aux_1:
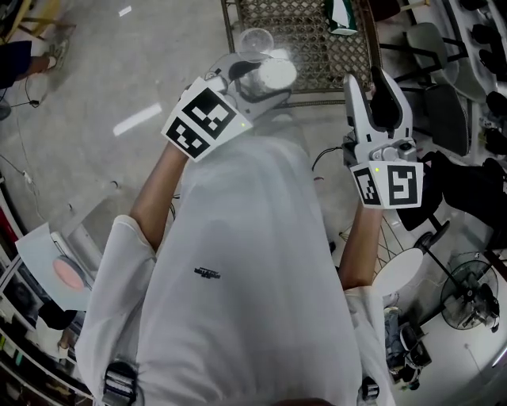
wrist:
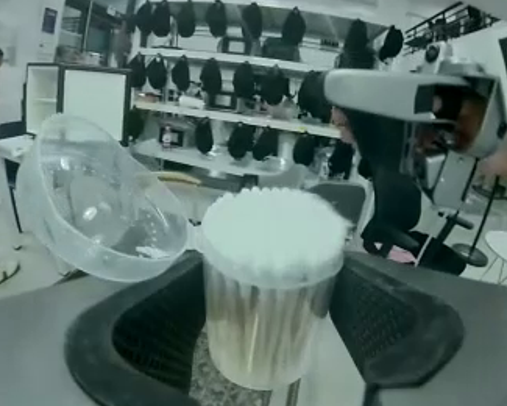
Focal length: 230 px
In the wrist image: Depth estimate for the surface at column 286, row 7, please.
The camera is 1190 mm from the surface at column 286, row 7.
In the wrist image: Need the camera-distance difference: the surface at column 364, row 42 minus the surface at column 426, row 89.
Roughly 1082 mm farther from the camera.
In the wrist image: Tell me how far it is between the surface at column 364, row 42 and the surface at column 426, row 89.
1563 mm
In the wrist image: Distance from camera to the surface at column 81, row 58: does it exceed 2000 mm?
yes
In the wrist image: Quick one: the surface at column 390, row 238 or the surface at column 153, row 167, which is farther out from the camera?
It's the surface at column 153, row 167.
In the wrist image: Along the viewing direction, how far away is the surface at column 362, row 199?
1200 mm.
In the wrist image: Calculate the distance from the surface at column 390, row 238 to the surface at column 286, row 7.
Roughly 1567 mm.
